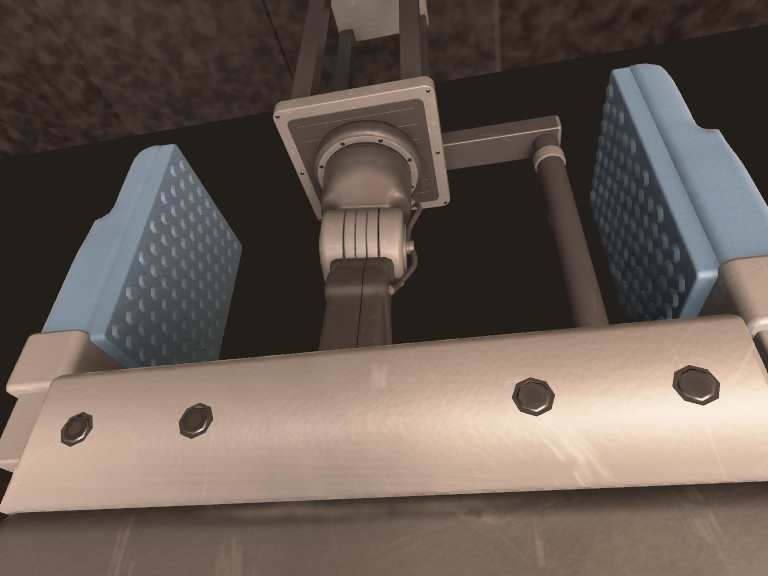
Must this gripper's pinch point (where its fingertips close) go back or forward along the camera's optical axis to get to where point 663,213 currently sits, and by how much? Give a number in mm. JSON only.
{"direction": "back", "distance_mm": 43}

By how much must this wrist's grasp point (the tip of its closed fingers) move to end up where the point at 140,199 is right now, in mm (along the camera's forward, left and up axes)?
(-17, 54, -9)

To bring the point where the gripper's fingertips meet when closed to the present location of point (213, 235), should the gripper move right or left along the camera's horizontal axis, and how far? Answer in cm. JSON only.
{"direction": "left", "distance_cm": 4.6}

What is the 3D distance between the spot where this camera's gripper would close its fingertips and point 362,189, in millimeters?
472

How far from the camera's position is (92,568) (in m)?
0.060

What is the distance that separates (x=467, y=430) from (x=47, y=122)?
206.5 cm

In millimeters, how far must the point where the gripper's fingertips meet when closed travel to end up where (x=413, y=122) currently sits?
516

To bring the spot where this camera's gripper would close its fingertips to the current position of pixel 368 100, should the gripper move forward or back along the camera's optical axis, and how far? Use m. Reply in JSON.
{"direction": "forward", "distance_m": 0.465}

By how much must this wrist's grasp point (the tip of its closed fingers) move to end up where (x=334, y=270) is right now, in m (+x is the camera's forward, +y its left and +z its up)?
(0.374, 0.050, -0.011)

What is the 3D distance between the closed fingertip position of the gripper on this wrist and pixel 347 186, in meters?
0.475

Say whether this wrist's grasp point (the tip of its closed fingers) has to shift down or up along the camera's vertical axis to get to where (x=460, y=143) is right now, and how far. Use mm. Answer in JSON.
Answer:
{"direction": "up", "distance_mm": 155}

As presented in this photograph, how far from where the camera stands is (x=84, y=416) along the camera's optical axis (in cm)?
7.3

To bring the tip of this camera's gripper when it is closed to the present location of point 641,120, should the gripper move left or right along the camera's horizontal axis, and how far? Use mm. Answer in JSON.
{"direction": "right", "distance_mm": 44}

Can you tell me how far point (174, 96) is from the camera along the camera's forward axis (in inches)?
64.26

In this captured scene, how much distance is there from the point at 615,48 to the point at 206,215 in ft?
5.458

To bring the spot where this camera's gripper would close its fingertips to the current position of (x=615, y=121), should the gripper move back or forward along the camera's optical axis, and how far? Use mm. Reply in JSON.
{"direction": "back", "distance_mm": 23}

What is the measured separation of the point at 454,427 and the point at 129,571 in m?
0.040

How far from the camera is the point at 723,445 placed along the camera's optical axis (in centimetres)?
5.5

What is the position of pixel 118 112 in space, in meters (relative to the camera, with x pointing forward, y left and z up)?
(1.682, 0.846, 0.559)

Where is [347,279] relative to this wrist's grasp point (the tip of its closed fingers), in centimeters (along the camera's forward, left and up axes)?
(35.8, 3.6, -2.0)
